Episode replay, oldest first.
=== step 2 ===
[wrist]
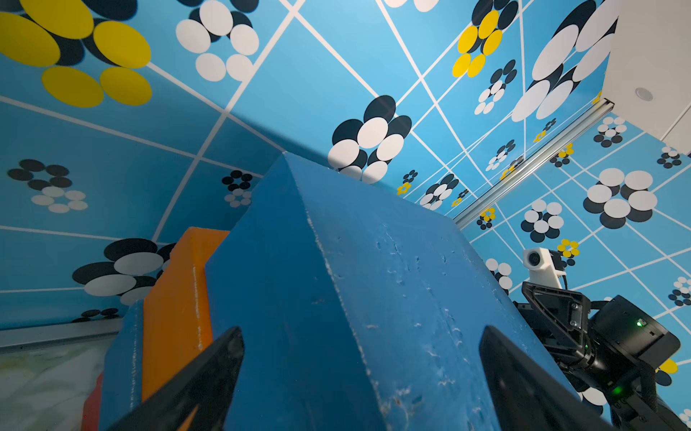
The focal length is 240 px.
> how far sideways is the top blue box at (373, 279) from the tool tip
0.9 cm right.
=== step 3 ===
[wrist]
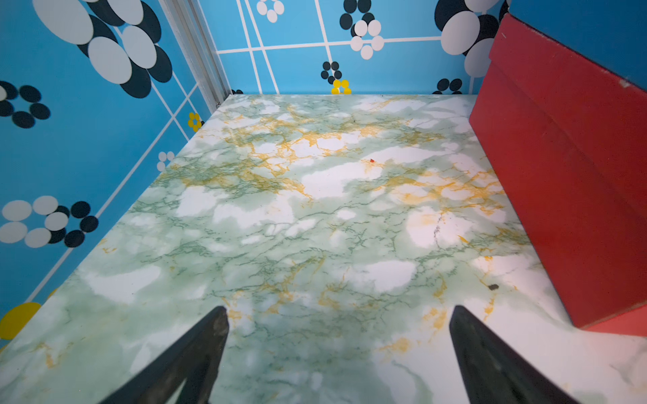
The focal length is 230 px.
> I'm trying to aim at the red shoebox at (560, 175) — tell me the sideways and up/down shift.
16.8 cm right and 2.0 cm up.
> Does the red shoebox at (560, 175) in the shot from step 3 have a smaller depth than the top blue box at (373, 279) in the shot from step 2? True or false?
False.
